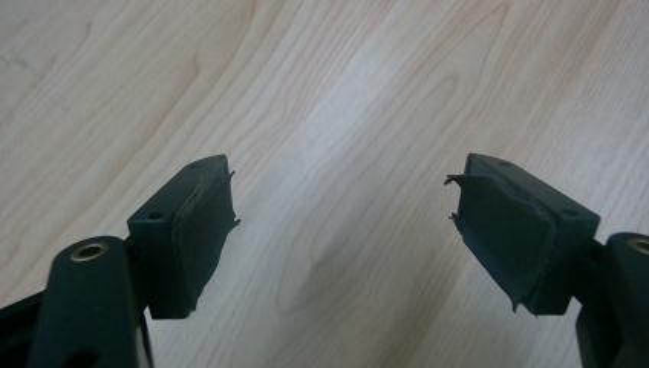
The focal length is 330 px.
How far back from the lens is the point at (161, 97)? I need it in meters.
0.18 m
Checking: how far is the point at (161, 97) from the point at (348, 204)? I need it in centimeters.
12 cm
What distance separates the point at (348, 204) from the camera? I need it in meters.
0.14 m
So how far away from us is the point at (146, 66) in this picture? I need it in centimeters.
19 cm
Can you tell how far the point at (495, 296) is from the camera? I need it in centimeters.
11 cm
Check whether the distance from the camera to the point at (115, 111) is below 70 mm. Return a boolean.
false
